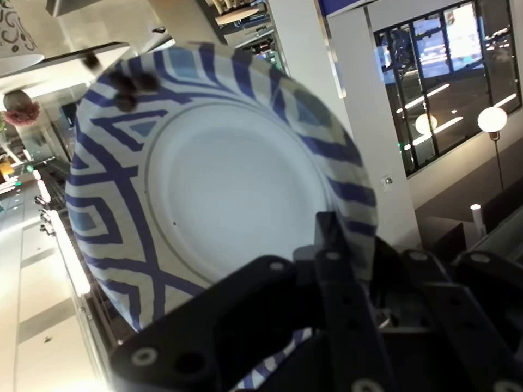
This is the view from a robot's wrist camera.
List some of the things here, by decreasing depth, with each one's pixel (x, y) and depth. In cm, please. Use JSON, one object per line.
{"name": "white globe lamp", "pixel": [421, 126], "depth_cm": 423.7}
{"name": "green potted plant", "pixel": [20, 110], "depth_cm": 147.8}

